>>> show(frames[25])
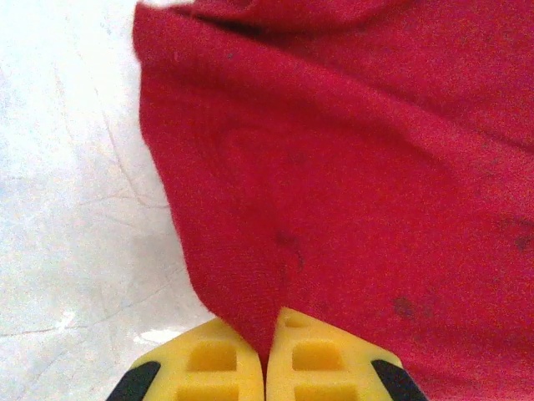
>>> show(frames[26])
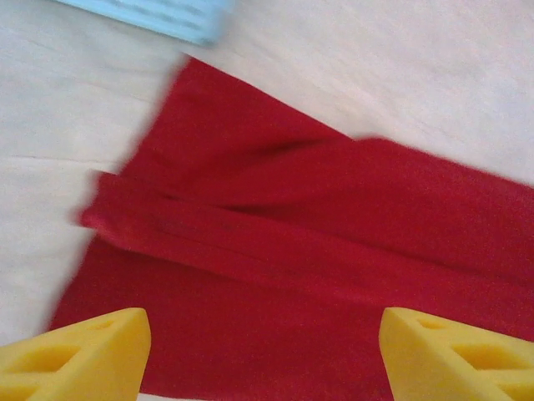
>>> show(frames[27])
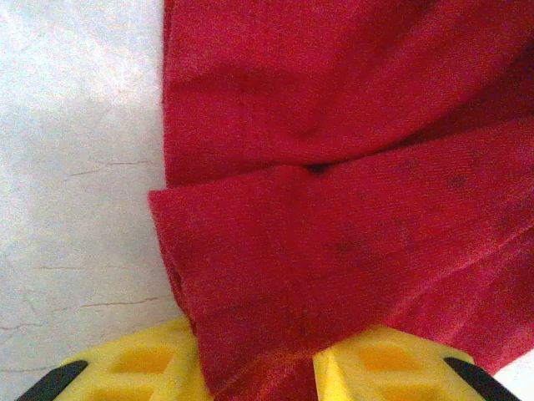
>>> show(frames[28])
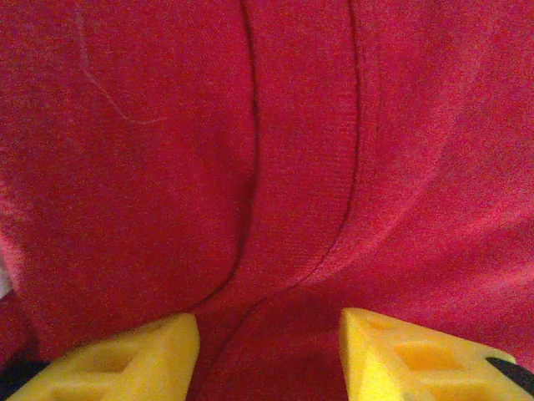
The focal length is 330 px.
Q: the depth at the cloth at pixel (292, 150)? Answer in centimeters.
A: 8.8
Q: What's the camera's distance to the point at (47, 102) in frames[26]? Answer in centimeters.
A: 19.4
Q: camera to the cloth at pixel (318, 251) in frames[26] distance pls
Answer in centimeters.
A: 22.1
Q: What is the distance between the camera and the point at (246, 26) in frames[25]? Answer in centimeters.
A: 11.4
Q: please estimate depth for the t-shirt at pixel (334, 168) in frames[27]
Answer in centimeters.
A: 9.1
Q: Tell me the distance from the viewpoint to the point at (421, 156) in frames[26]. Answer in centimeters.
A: 24.4
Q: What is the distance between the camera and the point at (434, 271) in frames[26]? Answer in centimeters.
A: 24.0
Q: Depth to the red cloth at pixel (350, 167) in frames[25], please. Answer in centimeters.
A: 12.6
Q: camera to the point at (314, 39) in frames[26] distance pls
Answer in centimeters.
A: 23.8
